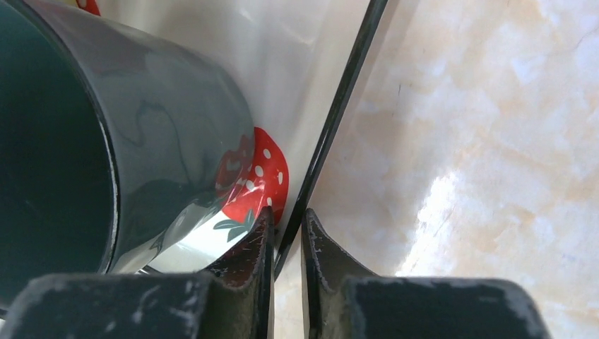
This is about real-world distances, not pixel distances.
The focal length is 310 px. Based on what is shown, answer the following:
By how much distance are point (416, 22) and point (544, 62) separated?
49 millimetres

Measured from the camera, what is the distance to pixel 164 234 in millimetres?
93

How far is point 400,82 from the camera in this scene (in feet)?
0.415

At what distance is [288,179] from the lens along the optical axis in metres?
0.146

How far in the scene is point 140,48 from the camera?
87mm

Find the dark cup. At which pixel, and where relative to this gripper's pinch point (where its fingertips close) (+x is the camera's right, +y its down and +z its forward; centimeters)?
(141, 141), offset (-3.5, -2.8, -7.4)

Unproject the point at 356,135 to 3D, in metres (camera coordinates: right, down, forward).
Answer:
(0.025, -0.016, 0.136)

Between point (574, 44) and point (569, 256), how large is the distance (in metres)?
0.083

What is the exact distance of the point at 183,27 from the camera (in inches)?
5.59

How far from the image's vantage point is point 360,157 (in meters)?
0.137

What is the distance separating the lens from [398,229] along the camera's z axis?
14.0 centimetres

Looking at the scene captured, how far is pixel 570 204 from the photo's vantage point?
12.1 centimetres

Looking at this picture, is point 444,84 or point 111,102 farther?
point 444,84

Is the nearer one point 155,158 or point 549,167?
point 155,158

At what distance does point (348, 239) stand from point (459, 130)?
0.226 feet

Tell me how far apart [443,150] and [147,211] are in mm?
112

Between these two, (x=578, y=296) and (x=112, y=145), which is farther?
(x=578, y=296)

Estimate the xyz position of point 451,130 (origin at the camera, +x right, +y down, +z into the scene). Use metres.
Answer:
(0.062, -0.017, 0.125)
